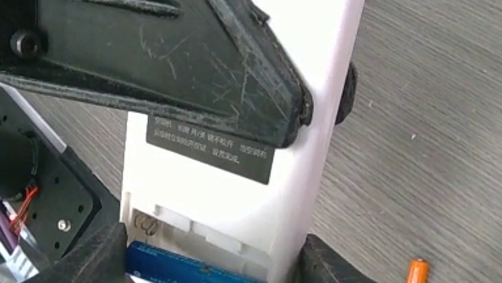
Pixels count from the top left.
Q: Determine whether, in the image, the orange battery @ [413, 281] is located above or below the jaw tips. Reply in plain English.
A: The orange battery @ [413, 281] appears below the jaw tips in the image.
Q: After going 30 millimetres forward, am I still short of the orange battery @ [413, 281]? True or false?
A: True.
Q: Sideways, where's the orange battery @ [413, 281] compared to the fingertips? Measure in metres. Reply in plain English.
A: The side-to-side move that centers the gripper on the orange battery @ [413, 281] is 0.112 metres to the right.
